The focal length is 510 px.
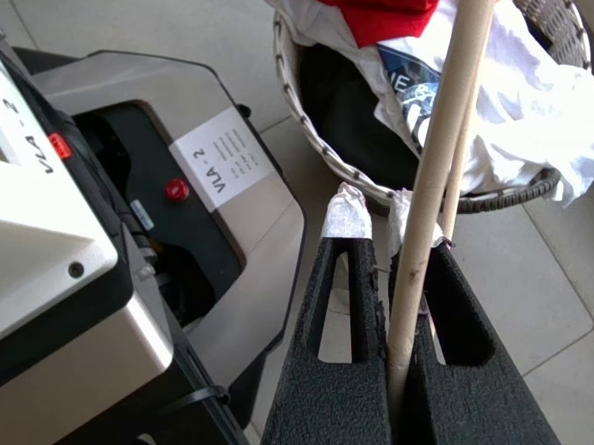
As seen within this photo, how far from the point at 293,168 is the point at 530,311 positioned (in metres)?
0.483

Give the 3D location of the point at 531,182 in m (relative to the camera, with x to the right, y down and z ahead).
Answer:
(0.255, -0.044, 0.540)

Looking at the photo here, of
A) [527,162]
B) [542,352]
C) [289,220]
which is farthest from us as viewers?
[542,352]

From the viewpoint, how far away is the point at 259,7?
0.941 m

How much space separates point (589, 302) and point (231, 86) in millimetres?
739

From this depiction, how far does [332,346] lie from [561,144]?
482 mm

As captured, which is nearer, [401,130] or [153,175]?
[401,130]

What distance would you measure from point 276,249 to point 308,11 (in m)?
0.278

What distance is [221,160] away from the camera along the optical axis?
0.653m

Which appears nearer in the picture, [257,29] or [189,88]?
[189,88]

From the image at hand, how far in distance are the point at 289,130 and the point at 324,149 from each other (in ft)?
1.193

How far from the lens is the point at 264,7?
94.0 cm

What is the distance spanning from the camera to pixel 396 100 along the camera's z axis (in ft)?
1.848

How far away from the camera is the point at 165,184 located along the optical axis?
65.1cm

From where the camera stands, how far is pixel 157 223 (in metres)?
0.650

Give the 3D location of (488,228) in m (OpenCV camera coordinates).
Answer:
(0.340, 0.009, 0.886)

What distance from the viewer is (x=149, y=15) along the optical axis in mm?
947

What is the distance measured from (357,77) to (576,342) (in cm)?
61.9

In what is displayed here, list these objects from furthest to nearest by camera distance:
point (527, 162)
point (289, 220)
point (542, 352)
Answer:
point (542, 352) > point (289, 220) > point (527, 162)

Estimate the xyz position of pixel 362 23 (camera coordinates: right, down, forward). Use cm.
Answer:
(6.9, -20.7, 53.1)

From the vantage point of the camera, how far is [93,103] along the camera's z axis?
2.197 feet

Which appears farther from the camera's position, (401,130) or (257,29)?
(257,29)

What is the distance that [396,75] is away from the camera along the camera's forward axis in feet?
1.830
